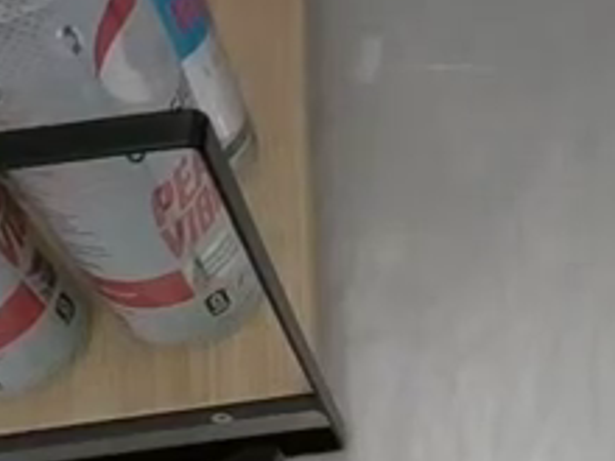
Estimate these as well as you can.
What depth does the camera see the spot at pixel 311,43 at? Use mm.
480 mm

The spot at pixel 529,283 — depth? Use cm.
37.2 cm

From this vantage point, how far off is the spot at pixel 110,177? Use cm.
25.9 cm

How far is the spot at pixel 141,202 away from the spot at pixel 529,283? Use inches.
6.8 in

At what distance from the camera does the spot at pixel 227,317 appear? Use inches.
12.7 in

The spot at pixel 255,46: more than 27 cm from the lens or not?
yes

